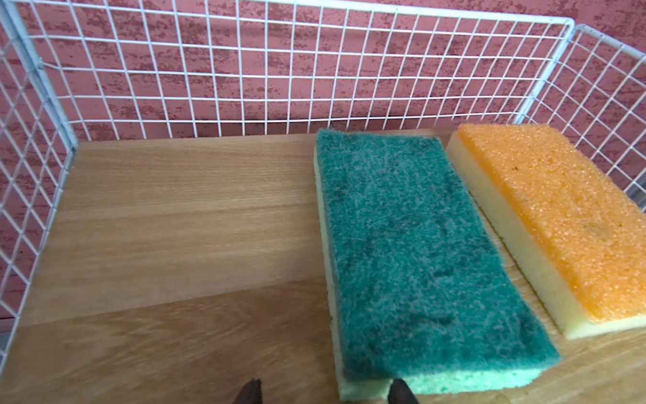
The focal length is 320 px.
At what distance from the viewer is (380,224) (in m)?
0.13

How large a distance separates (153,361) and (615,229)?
199mm

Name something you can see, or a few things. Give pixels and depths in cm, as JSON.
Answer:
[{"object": "orange sponge", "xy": [584, 223], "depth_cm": 14.9}, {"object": "dark green sponge", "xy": [411, 258], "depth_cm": 12.0}]

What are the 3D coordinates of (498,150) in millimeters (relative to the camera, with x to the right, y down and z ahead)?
(99, -27, 181)

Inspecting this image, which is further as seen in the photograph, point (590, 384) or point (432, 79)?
point (432, 79)

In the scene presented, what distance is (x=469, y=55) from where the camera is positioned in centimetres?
33.6

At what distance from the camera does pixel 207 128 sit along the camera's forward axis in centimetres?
34.4

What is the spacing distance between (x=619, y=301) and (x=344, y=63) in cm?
27.1

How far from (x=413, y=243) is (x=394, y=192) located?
0.03m

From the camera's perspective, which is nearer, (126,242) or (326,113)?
(126,242)

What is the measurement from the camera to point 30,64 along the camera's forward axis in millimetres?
143

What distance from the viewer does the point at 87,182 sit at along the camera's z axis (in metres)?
0.15

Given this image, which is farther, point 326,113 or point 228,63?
point 326,113

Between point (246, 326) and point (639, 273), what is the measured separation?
161 millimetres

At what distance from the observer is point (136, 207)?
0.471 ft

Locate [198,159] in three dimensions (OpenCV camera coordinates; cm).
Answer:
(-6.5, -2.1, 17.1)

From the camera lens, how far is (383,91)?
34.6 centimetres

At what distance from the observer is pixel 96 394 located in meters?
0.09
